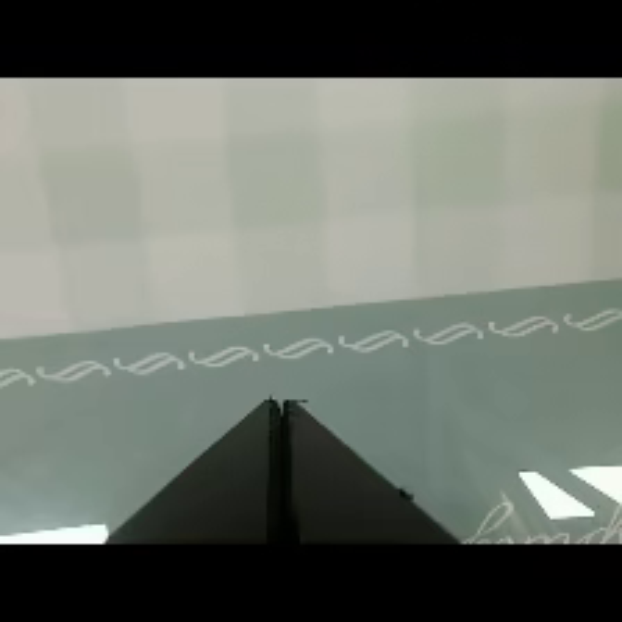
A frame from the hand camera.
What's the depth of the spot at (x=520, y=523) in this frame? It's roughly 346 mm from the lens.
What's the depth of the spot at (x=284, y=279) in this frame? It's roughly 300 mm from the lens.
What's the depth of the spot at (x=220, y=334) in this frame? It's roughly 308 mm from the lens.
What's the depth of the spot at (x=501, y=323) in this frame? It's roughly 311 mm from the lens.
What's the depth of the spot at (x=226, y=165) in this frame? It's roughly 283 mm from the lens.
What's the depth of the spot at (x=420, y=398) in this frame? It's roughly 322 mm from the lens.
